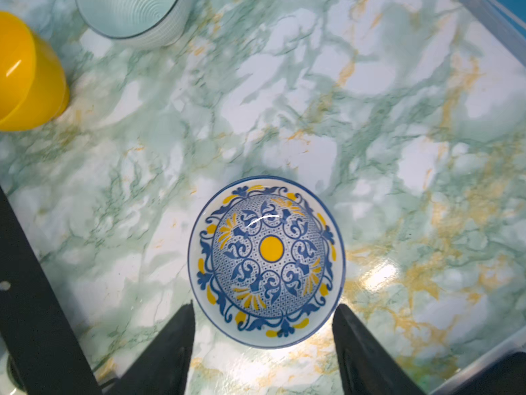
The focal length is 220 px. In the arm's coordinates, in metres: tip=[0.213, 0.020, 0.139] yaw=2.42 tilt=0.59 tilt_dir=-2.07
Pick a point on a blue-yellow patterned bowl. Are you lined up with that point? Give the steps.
Blue-yellow patterned bowl: at (267, 261)
Where the gripper would land: (276, 261)
Error right in the image ≈ -0.008 m
Error up in the image ≈ 0.000 m
Image right, in the arm's axes = (cos(yaw), sin(yaw)) = (cos(2.42), sin(2.42)) = (-0.751, 0.661)
Image up, in the arm's axes = (-sin(yaw), cos(yaw)) = (-0.661, -0.751)
Move = error right × image right + error up × image up = -0.008 × (-0.751, 0.661) + 0.000 × (-0.661, -0.751) = (0.006, -0.005) m
New position = tip + move = (0.213, 0.020) + (0.006, -0.005) = (0.219, 0.015) m
Distance to move = √(0.006² + (-0.005)²) = 0.008 m
Lined up (within 0.02 m)? 0.008 < 0.02, so yes
